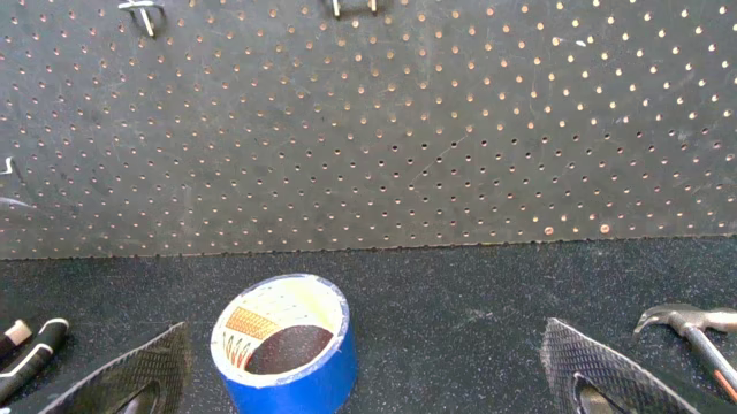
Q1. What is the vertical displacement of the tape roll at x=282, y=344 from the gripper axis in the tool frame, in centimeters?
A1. Down 15.2 cm

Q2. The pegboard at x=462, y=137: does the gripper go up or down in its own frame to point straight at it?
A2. Down

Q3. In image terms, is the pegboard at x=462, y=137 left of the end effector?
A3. No

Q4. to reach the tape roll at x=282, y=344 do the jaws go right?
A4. No

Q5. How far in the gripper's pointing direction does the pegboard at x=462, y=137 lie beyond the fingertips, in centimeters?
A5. ~24.6 cm

